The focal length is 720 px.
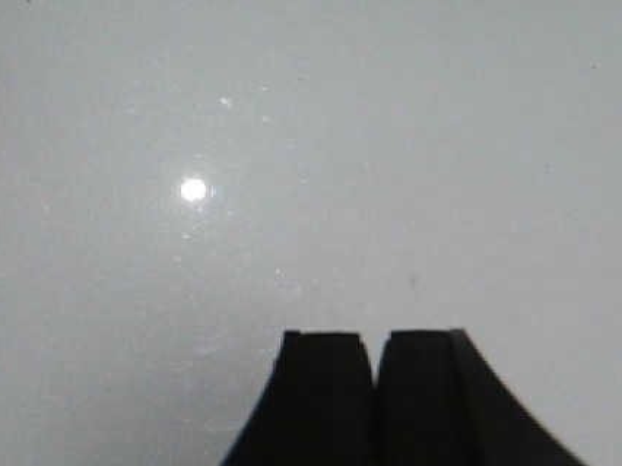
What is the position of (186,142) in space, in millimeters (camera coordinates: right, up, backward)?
(-68, 49, -396)

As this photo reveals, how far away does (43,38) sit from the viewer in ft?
1.418

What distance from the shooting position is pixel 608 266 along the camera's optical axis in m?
0.359

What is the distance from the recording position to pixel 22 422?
1.065 ft

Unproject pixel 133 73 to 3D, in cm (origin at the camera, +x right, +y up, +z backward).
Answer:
(-10.2, 9.2, -41.9)

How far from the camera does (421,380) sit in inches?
4.05

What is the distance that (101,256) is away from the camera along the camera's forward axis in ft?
1.190

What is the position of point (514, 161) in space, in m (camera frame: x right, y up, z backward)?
(0.113, 0.040, -0.390)

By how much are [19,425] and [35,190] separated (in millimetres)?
119

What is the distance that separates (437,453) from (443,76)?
1.177 ft

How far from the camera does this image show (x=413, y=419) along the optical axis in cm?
9.4

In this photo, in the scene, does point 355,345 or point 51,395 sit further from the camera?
point 51,395

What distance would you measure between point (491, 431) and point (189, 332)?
0.269 meters

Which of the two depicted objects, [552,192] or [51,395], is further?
[552,192]

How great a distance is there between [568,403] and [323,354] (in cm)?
25.3

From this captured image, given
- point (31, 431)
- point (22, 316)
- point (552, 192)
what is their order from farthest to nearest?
point (552, 192) > point (22, 316) > point (31, 431)

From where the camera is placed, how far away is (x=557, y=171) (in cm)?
38.7

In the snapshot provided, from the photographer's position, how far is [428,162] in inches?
15.34

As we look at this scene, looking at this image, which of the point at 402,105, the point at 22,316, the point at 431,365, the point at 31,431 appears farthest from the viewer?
the point at 402,105

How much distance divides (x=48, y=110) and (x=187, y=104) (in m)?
0.074

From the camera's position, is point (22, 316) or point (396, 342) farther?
point (22, 316)

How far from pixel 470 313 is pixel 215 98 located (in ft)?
0.613

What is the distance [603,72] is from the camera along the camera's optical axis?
422mm
